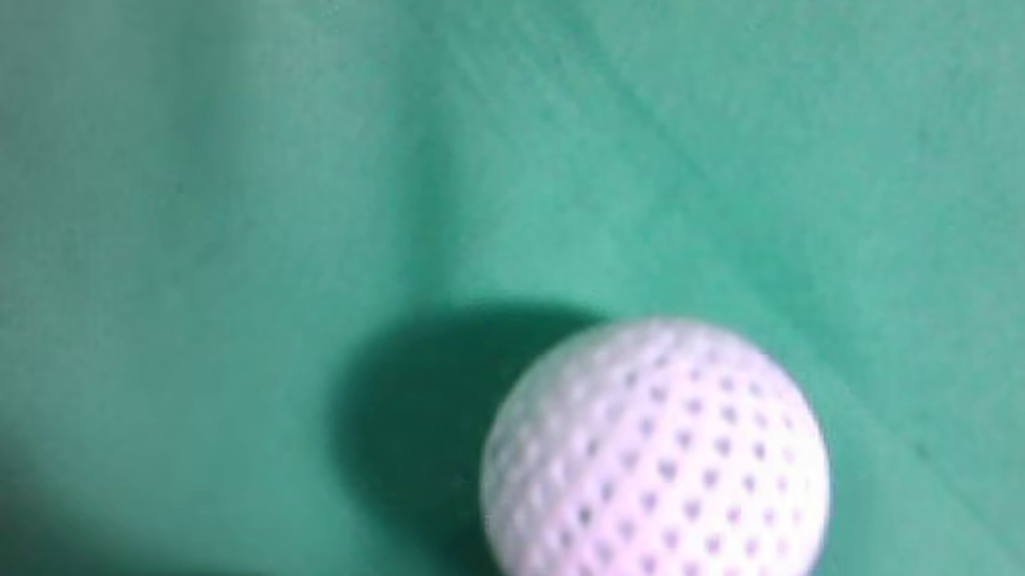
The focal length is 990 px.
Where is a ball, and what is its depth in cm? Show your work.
Location: (655, 492)
Opposite edges: (482, 490), (828, 490)
Size in pixels = 828 - 482 = 346 px
Actual size ~ 4.2 cm
Distance from the camera = focal length * actual size / size in pixels = 990 * 4.2 / 346 = 12.0 cm
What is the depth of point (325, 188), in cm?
15.2
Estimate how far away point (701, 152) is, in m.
0.150
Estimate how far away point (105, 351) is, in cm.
15.2
